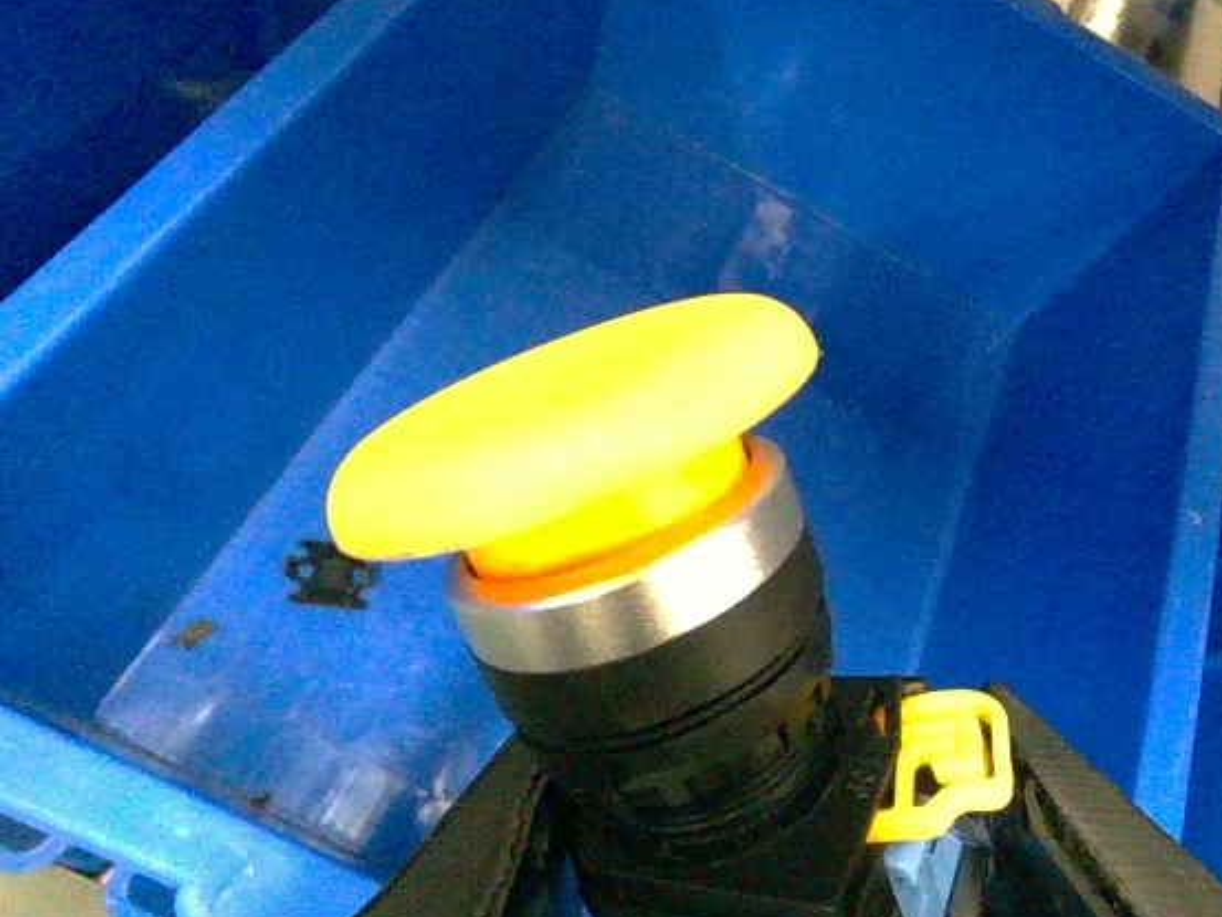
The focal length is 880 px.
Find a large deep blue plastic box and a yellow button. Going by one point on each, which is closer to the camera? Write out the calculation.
Large deep blue plastic box: at (988, 405), depth ≈ 53.4 cm
Yellow button: at (597, 438), depth ≈ 6.4 cm
Comparison: 6.4 < 53.4
Answer: yellow button
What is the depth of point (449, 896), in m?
0.07
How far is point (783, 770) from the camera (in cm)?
7.3
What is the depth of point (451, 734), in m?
0.34
